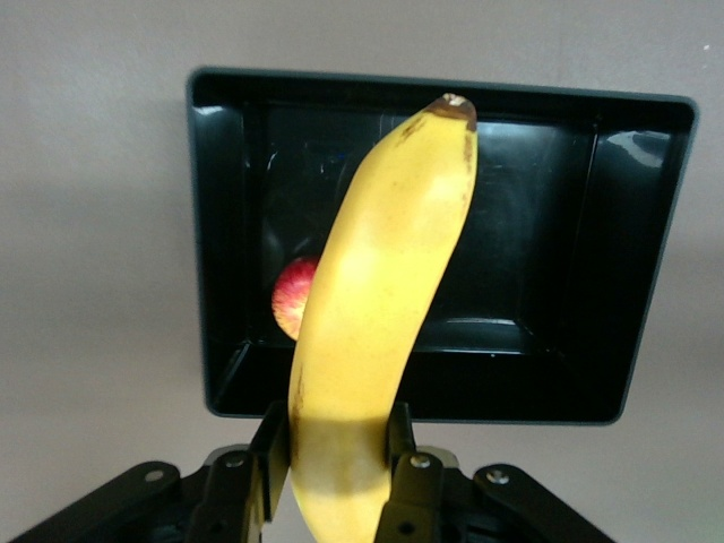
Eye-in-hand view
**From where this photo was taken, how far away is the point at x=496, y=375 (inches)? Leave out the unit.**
15.6

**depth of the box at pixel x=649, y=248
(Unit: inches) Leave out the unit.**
12.3

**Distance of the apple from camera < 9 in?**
No

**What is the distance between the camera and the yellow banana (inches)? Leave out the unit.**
4.8

